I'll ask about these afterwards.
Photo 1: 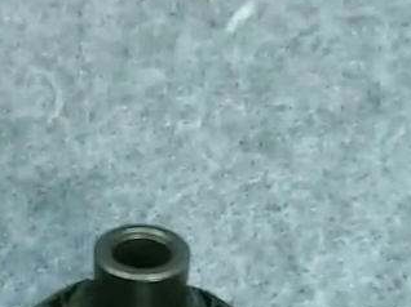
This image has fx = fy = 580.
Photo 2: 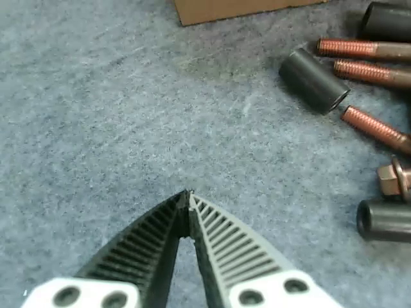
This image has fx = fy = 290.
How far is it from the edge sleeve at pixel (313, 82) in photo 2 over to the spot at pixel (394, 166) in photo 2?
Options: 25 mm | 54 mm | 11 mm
54 mm
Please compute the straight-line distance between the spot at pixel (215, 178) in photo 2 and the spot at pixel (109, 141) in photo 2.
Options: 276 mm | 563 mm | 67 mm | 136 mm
67 mm
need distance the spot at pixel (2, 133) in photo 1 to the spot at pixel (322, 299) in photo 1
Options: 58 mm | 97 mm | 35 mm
97 mm
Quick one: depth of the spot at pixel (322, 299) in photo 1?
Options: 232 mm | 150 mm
150 mm
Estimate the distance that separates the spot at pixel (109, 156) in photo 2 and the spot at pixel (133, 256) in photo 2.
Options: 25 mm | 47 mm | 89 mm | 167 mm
89 mm
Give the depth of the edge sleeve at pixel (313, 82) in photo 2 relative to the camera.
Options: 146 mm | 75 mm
146 mm
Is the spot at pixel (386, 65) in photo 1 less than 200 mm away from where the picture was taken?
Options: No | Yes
Yes
